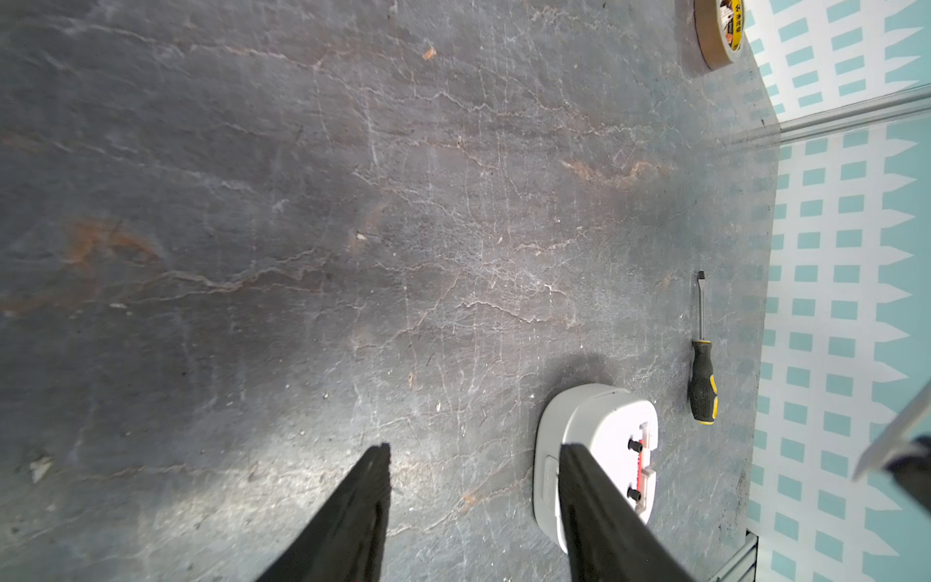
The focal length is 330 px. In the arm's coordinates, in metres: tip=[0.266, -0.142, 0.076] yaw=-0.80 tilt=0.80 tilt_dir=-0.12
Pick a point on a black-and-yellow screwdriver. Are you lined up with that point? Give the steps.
Black-and-yellow screwdriver: pixel (702, 383)
Where the gripper would land if lowered vertically: (381, 404)
Error right in the image ~ 0.359 m
Error up in the image ~ -0.054 m, after correcting for the viewing angle (in raw pixels, the point is above the landing spot)
Image right, in the arm's axes = (cos(yaw), sin(yaw)) = (cos(-0.80), sin(-0.80)) = (0.697, -0.717)
Image up, in the arm's axes = (-sin(yaw), cos(yaw)) = (0.717, 0.697)
Move = error right * image right + error up * image up = 0.359 * (0.697, -0.717) + (-0.054) * (0.717, 0.697) = (0.212, -0.295) m
Goal = tip + move = (0.266, -0.142) + (0.212, -0.295) = (0.478, -0.437) m
Distance to move = sqrt(0.212**2 + (-0.295)**2) = 0.363 m
Lined up (within 0.02 m)? 0.363 >= 0.02, so no
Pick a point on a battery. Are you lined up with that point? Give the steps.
Battery: pixel (643, 466)
Where the gripper would land if lowered vertically: (381, 404)
Error right in the image ~ 0.176 m
Error up in the image ~ -0.070 m
Image right, in the arm's axes = (cos(yaw), sin(yaw)) = (cos(-0.80), sin(-0.80)) = (0.697, -0.717)
Image up, in the arm's axes = (-sin(yaw), cos(yaw)) = (0.717, 0.697)
Move = error right * image right + error up * image up = 0.176 * (0.697, -0.717) + (-0.070) * (0.717, 0.697) = (0.072, -0.175) m
Goal = tip + move = (0.266, -0.142) + (0.072, -0.175) = (0.338, -0.317) m
Distance to move = sqrt(0.072**2 + (-0.175)**2) = 0.189 m
Lined up (within 0.02 m)? 0.189 >= 0.02, so no
